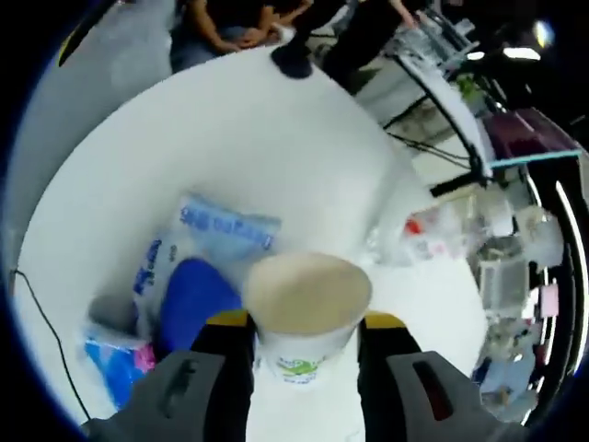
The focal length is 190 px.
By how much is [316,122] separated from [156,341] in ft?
1.082

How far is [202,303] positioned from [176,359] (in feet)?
0.334

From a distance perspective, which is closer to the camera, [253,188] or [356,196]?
[253,188]

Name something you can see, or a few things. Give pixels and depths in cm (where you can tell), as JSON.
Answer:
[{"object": "white paper cup", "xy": [307, 308], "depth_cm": 7.9}, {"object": "clear water bottle", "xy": [419, 235]}, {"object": "light blue tissue pack", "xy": [115, 363]}]

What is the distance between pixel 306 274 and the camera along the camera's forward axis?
0.100m

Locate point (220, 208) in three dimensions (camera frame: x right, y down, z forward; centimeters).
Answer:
(-7.5, -1.5, 16.6)

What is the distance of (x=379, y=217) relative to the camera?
0.867ft

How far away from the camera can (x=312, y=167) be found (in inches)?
9.23

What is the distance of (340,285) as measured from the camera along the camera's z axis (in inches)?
3.62

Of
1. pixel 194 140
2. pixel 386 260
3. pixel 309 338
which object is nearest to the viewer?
pixel 309 338

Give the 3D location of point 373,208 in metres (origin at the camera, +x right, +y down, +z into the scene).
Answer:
(0.098, -0.023, 0.263)

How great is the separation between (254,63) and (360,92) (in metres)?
1.596

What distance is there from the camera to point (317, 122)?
0.258 metres

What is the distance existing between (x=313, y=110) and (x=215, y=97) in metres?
0.145

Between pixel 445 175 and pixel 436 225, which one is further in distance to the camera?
pixel 445 175

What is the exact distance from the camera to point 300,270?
104mm

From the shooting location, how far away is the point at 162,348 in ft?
0.369

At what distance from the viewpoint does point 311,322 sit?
0.238 ft
